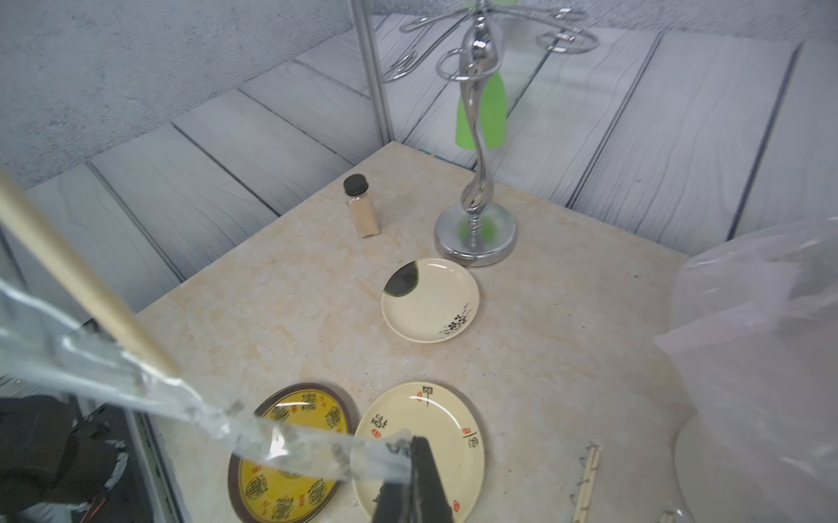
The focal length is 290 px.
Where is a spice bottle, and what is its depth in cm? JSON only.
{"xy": [363, 206], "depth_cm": 52.4}
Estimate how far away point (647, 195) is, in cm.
45.8
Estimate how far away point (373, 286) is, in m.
0.499
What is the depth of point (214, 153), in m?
0.551
